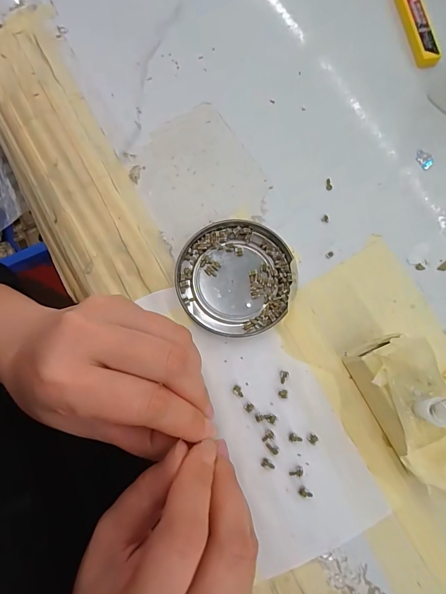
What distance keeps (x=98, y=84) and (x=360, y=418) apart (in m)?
0.316

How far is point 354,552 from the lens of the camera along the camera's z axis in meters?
0.209

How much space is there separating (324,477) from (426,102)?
0.284 metres

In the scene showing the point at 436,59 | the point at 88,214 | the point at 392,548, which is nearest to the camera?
the point at 392,548

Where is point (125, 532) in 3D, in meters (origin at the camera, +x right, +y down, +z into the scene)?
(-0.045, 0.109, 0.161)

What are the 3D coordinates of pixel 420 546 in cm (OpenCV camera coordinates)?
(11.4, 14.5, 20.8)

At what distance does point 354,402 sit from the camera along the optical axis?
228 mm

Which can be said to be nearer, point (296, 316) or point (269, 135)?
point (296, 316)

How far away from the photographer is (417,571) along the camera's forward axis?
206mm

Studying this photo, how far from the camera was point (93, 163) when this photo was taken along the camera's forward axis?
0.865 ft

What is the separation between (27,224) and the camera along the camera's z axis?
0.545m

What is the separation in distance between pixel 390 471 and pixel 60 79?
1.216 feet

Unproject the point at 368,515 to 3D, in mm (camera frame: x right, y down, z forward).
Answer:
(86, 130, 213)

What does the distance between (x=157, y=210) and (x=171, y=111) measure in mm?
85

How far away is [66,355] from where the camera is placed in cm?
14.2

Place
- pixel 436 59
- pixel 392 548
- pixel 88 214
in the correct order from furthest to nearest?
pixel 436 59
pixel 88 214
pixel 392 548

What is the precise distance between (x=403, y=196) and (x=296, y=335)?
0.130 meters

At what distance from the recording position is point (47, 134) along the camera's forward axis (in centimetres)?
26.6

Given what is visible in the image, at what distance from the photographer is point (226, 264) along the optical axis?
9.77 inches

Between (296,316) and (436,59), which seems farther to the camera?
(436,59)

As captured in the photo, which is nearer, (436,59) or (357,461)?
(357,461)

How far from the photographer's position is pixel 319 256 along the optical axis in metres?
0.251

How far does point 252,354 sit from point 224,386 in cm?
2.8
